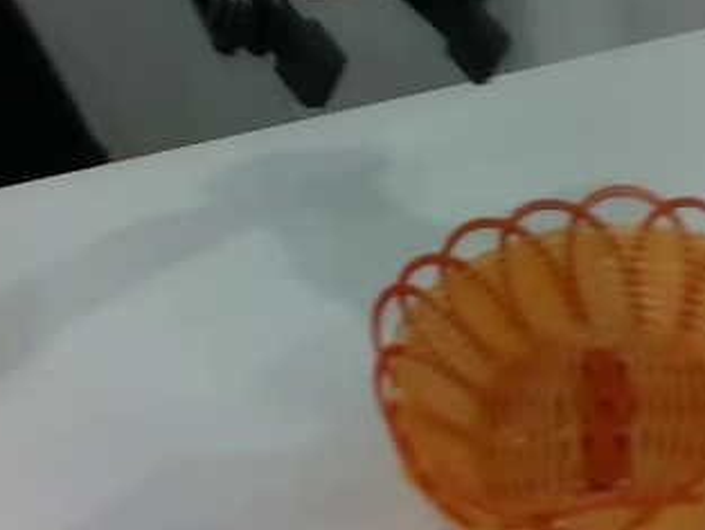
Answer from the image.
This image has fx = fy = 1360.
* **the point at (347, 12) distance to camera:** 2.1 meters
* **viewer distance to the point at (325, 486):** 0.5 meters
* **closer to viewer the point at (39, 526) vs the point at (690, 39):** the point at (39, 526)
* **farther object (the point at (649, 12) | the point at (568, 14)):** the point at (568, 14)
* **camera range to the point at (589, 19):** 1.8 meters
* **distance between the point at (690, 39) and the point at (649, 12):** 0.8 meters
